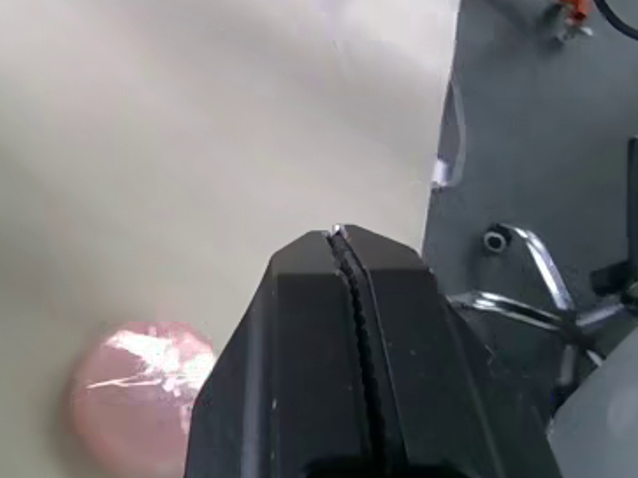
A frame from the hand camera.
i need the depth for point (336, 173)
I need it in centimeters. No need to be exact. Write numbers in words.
Thirty-five centimetres.

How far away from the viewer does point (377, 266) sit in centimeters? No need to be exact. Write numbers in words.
Eight centimetres.

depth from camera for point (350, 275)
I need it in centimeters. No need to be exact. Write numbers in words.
Eight centimetres.

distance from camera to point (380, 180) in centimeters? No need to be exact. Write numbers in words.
Thirty-six centimetres.

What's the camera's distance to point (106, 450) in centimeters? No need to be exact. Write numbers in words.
Twenty-two centimetres.

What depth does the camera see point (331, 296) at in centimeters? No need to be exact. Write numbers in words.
Seven centimetres.

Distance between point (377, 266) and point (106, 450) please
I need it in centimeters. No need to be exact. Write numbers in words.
Eighteen centimetres.

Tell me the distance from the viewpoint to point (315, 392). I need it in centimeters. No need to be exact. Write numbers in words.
Six centimetres.

